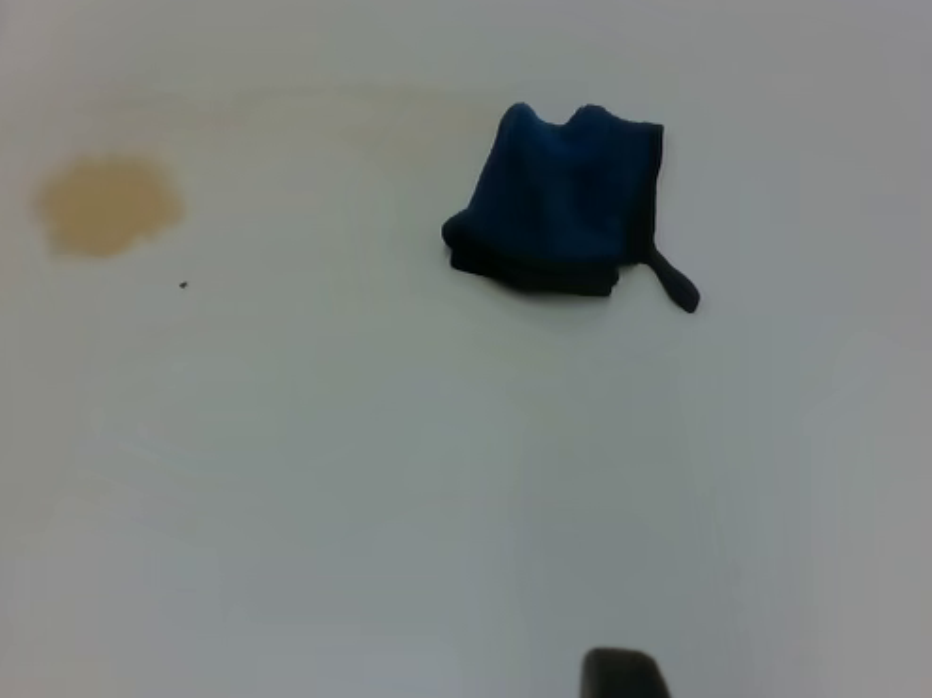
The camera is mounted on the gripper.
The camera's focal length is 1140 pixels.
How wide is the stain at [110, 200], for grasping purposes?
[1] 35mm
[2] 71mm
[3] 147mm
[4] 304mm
[2]

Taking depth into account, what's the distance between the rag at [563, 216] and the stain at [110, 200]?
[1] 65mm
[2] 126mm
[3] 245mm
[3]

